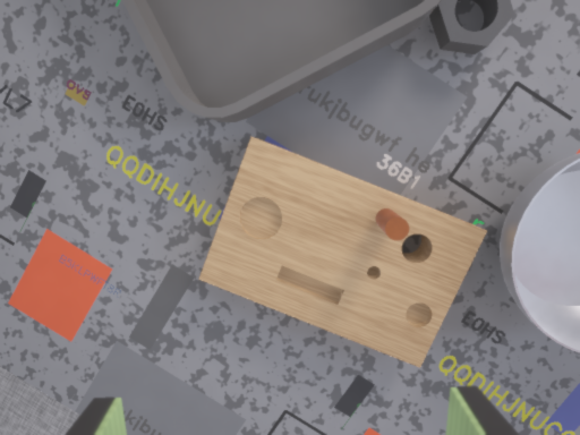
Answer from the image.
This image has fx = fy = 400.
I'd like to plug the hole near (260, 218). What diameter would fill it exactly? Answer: 1.1 inches
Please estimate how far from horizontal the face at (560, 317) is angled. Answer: 57 deg
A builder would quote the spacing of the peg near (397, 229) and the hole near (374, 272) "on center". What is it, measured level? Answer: 1.4 inches
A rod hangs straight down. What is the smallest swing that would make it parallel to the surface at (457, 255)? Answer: 90 deg
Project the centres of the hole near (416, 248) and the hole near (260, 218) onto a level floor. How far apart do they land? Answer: 3.9 inches
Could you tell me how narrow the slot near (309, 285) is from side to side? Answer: 0.4 inches
